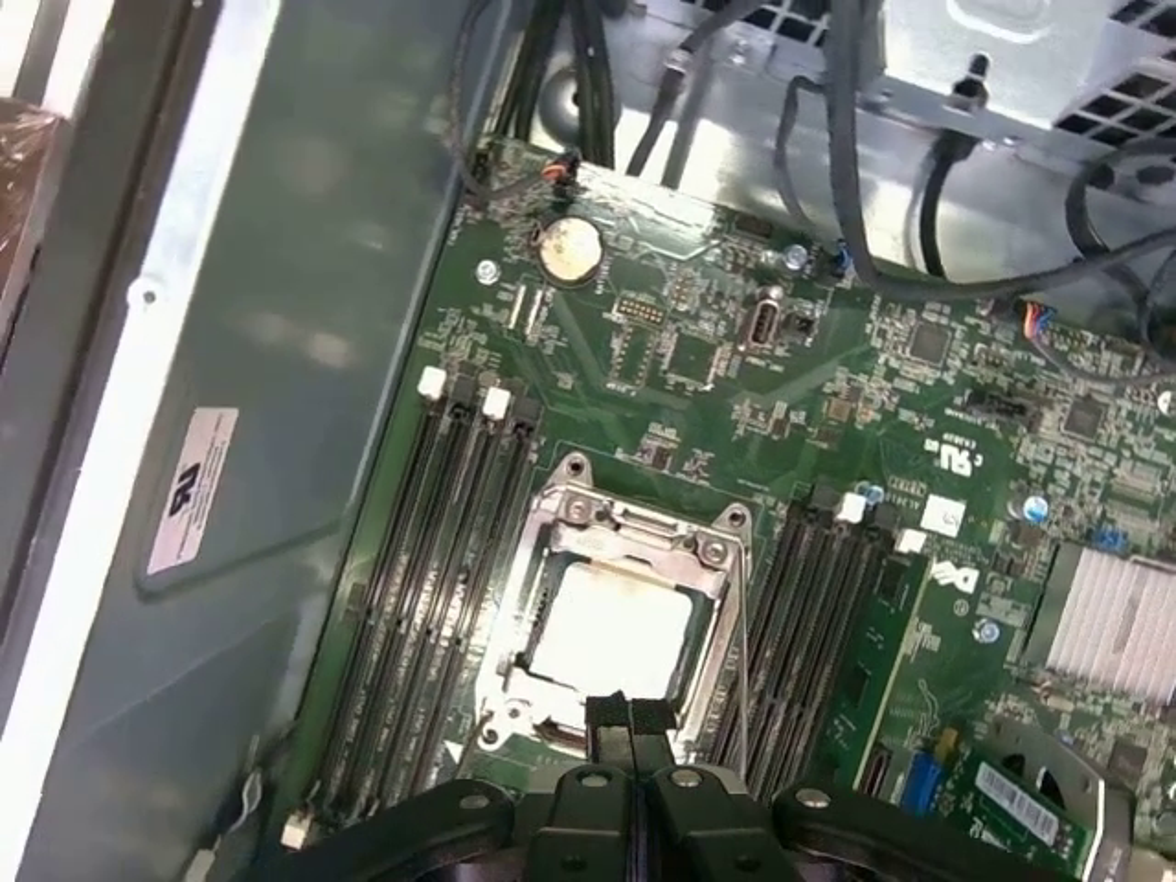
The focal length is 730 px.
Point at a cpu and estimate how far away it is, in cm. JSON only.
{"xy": [607, 625], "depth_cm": 23.6}
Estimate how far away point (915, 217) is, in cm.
25.5
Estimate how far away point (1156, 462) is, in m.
0.25
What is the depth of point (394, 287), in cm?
21.1
